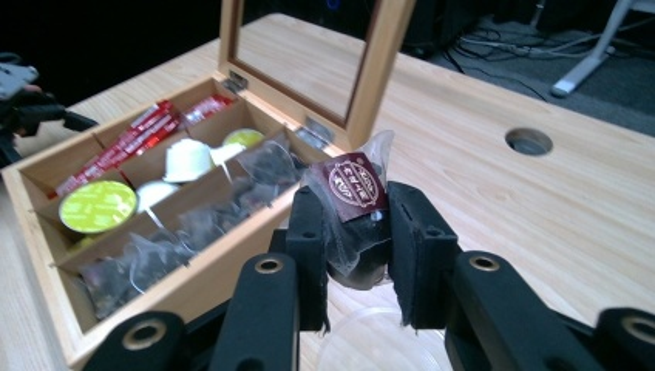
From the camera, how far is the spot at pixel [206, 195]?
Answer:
The depth is 11.4 inches.
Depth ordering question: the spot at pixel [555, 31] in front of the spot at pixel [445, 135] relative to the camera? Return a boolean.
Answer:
False
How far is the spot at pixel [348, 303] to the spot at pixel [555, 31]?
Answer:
About 84.6 inches.
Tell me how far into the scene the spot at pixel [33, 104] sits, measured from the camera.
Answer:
Approximately 15.7 inches.
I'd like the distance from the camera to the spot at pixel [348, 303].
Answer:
Around 10.7 inches.
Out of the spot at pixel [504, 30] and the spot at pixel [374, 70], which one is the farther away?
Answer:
The spot at pixel [504, 30], by depth.
